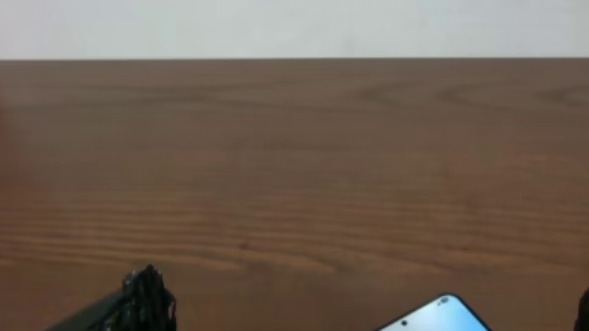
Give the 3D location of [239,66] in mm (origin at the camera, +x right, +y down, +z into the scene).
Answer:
(-66, -122, 617)

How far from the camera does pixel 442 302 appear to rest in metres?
0.279

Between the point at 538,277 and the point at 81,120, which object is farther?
the point at 81,120

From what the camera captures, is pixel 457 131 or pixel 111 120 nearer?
pixel 457 131

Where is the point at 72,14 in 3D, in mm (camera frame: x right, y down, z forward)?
(-270, -187, 644)

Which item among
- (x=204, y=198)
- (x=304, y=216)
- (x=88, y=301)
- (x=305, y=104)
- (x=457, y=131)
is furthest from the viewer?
(x=305, y=104)

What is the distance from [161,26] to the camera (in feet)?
2.066

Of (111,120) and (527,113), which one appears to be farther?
(111,120)

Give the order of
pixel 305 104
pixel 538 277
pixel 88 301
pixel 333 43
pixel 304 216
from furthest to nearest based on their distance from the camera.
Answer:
pixel 333 43, pixel 305 104, pixel 304 216, pixel 88 301, pixel 538 277

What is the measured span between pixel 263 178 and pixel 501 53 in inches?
13.59

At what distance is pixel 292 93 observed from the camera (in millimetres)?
541

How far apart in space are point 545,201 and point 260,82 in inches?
13.30

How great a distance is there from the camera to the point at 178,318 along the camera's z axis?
0.312 m

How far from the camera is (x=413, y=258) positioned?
0.323 metres

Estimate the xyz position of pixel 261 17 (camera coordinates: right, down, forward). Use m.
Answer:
(-0.038, -0.179, 0.599)

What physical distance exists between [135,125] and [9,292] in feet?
0.683

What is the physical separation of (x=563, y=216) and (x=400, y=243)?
0.123 m

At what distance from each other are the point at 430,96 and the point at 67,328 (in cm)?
47.2

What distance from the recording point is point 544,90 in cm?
49.1

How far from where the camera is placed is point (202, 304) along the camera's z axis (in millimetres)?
318

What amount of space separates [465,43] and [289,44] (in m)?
0.216

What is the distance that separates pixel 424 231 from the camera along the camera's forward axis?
1.126 ft

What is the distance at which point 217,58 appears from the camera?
0.641m
